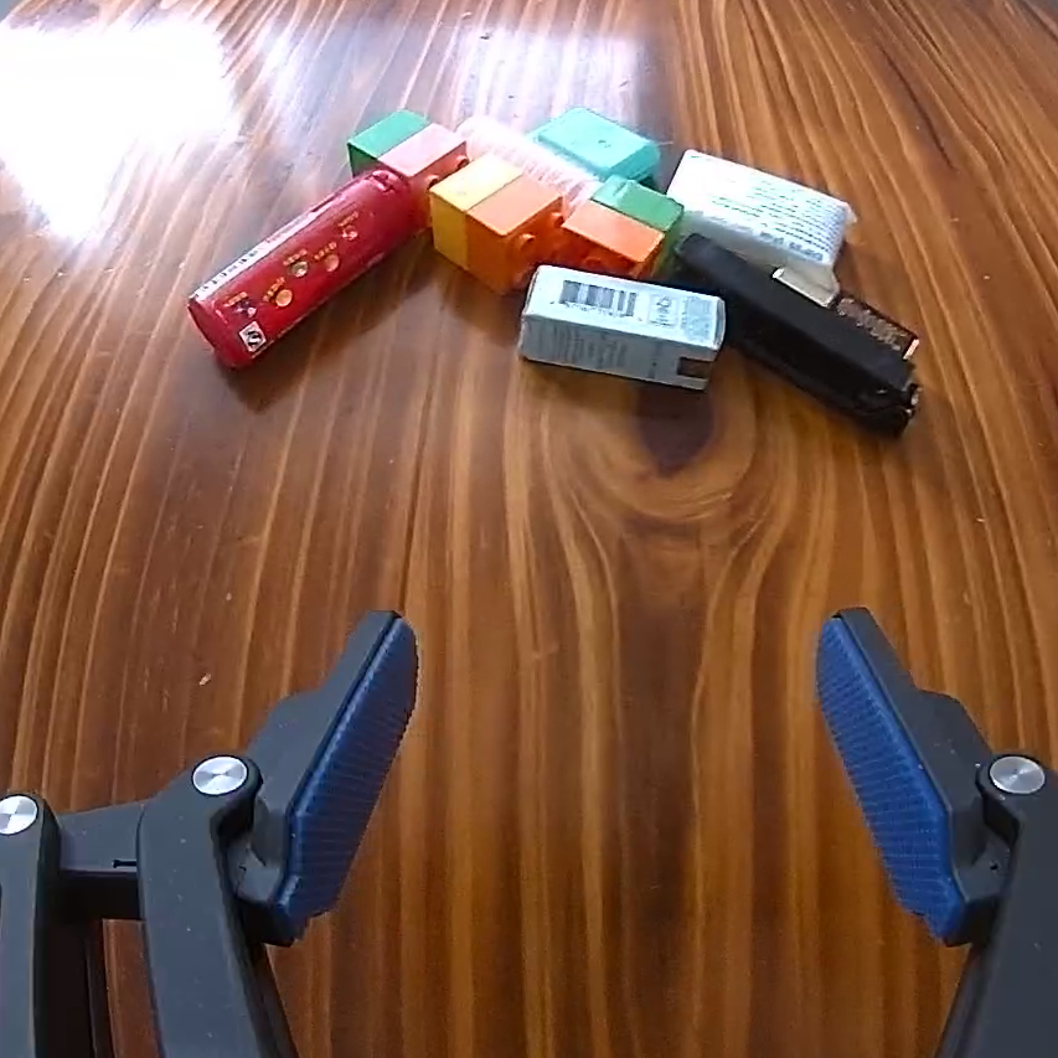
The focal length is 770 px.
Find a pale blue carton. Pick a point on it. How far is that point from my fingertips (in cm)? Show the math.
Where the fingertips would meet: pixel (610, 631), depth ≈ 13.1 cm
Pale blue carton: pixel (623, 329), depth ≈ 24.4 cm
Ahead = object depth - fingertip depth = 24.4 - 13.1 = 11.3 cm
Right of the fingertips ≈ 0.4 cm
Down from the fingertips ≈ -6.7 cm
Total distance = √(ahead² + right² + down²) = √(11.3² + 0.4² + (-6.7)²) = 13.1 cm
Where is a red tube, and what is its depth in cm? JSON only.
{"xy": [306, 269], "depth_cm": 24.5}
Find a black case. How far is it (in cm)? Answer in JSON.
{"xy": [804, 336], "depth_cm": 25.1}
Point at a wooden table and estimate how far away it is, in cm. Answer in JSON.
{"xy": [125, 466], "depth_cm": 22.1}
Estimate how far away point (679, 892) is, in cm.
17.6
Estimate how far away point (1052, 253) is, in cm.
34.2
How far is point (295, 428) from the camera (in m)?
0.237
